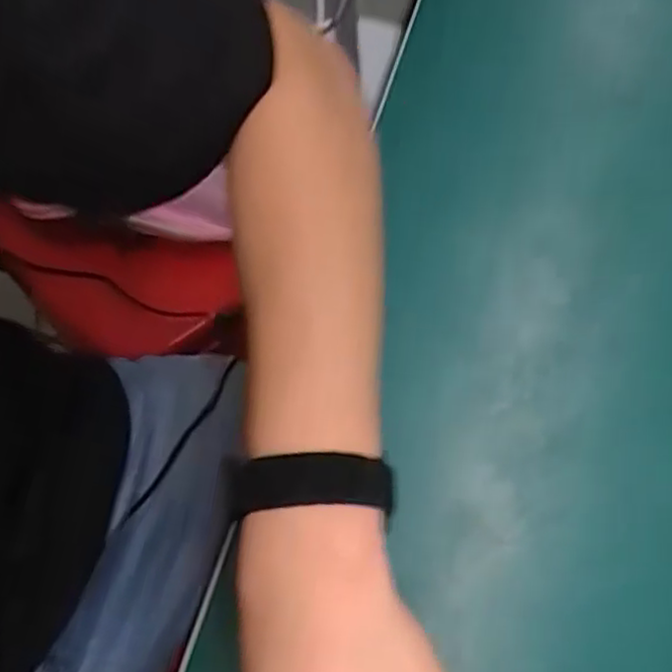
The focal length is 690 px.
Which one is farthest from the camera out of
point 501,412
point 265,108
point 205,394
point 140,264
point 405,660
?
point 140,264

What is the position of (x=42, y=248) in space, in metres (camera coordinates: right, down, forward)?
(-0.283, -0.083, 0.734)

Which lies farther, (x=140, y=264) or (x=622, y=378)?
(x=140, y=264)

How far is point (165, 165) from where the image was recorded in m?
0.334

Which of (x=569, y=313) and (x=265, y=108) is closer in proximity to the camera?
(x=265, y=108)

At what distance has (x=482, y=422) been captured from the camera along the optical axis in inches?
14.24

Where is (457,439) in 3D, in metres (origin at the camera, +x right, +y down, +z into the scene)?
(0.065, 0.056, 0.360)

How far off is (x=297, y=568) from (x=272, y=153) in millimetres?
187

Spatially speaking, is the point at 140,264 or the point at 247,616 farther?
the point at 140,264

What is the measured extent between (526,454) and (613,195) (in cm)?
16.2

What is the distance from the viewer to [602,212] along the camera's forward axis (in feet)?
1.276

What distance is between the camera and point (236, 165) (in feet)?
1.123

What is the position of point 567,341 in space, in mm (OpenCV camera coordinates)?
(127, 3, 364)

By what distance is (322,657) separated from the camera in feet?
0.818

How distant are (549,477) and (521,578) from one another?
5.3 centimetres

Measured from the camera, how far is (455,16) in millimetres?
668

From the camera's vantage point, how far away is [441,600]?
1.097 feet

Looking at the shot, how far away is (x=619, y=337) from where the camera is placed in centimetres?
36.1

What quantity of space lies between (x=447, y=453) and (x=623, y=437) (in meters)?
0.093

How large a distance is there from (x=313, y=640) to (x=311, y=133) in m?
0.219

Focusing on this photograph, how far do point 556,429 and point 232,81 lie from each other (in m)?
0.229

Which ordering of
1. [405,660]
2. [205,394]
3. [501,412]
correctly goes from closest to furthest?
[405,660] < [501,412] < [205,394]

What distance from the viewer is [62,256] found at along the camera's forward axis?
28.81 inches
